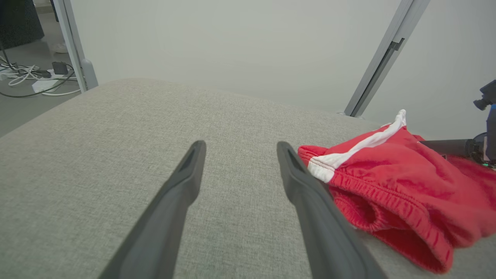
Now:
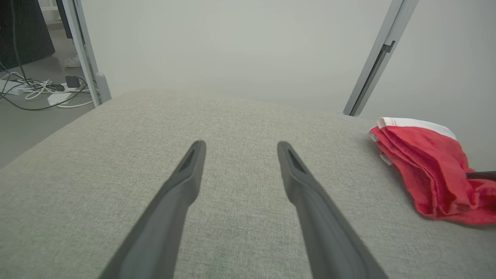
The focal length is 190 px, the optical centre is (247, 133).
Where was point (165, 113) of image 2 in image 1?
[148, 108]
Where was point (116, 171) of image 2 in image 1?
[79, 179]
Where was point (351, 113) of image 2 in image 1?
[352, 113]
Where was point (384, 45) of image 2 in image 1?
[392, 42]
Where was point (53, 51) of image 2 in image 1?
[42, 35]
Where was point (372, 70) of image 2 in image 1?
[378, 69]
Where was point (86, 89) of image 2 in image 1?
[74, 76]
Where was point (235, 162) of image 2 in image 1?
[226, 172]
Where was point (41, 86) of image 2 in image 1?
[26, 72]
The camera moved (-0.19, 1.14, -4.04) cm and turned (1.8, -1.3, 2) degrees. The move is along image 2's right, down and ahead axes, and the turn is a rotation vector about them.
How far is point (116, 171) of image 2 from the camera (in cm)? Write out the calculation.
Match in image 1: (79, 179)
Lens distortion: too large to triangulate
Estimated depth ~ 21.5 cm
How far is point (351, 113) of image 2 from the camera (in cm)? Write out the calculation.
Match in image 1: (352, 113)
Lens distortion: small
Corrected for the turn = (352, 113) rotated by (-1.8, 1.3, -2) degrees = (357, 115)
Disparity in x = 357 - 351 = 6 px, too small to triangulate
Estimated depth ~ 72.0 cm
